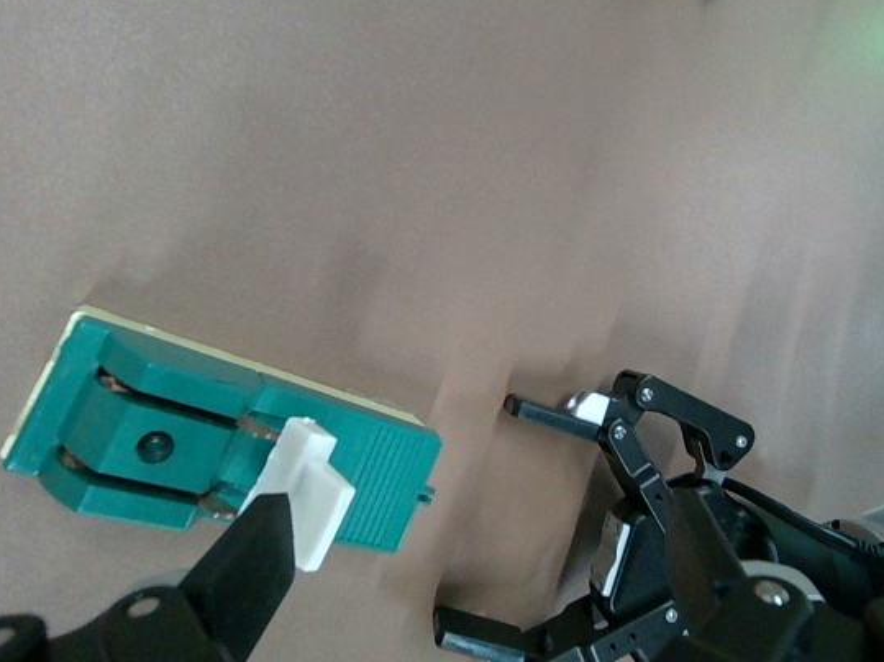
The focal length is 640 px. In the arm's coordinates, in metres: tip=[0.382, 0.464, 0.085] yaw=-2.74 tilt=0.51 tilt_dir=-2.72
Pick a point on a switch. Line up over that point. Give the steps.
Switch: at (176, 435)
Going straight down, the gripper lands at: (402, 431)
Offset right in the picture ≈ -0.067 m
Offset up in the picture ≈ 0.018 m
Picture right, in the arm's axes = (cos(yaw), sin(yaw)) = (cos(-2.74), sin(-2.74)) = (-0.920, -0.391)
Picture up, in the arm's axes = (-sin(yaw), cos(yaw)) = (0.391, -0.920)
Move = offset right × picture right + offset up × picture up = -0.067 × (-0.920, -0.391) + 0.018 × (0.391, -0.920) = (0.069, 0.010) m
Goal = tip + move = (0.382, 0.464) + (0.069, 0.010) = (0.451, 0.474) m
Distance to move = √(0.069² + 0.010²) = 0.070 m
Already lined up (within 0.02 m)? 0.070 ≥ 0.02, so no
